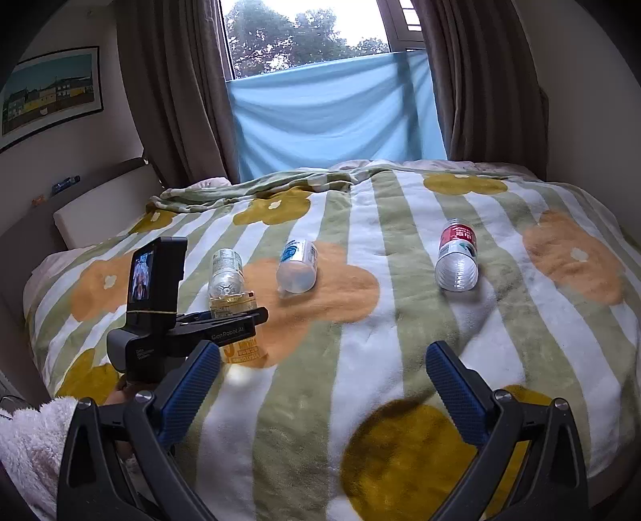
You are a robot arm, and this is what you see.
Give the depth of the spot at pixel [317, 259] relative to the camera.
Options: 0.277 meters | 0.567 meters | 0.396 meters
0.396 meters
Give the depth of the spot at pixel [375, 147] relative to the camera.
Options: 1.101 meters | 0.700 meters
1.101 meters
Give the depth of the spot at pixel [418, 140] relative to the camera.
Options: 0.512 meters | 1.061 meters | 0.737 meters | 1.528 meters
1.061 meters
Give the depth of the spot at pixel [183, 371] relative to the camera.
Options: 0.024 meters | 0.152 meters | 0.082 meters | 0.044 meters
0.082 meters
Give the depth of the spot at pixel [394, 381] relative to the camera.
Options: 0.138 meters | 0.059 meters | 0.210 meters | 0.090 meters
0.210 meters
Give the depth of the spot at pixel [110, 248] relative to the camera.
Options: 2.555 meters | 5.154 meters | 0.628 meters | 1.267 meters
0.628 meters
